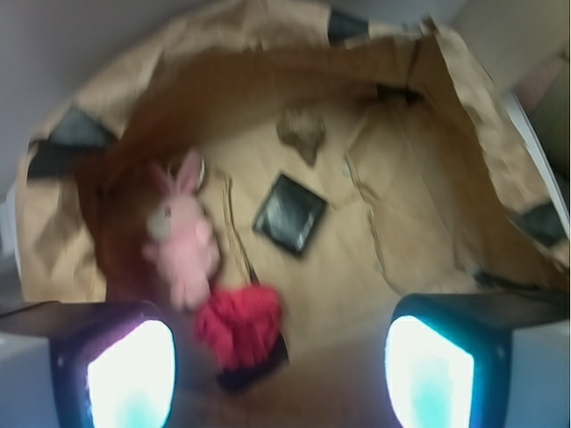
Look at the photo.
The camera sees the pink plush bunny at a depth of 19.4 cm.
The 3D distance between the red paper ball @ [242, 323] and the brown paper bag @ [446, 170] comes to 18.9 cm.
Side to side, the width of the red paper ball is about 5.7 cm.
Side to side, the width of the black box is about 4.2 cm.
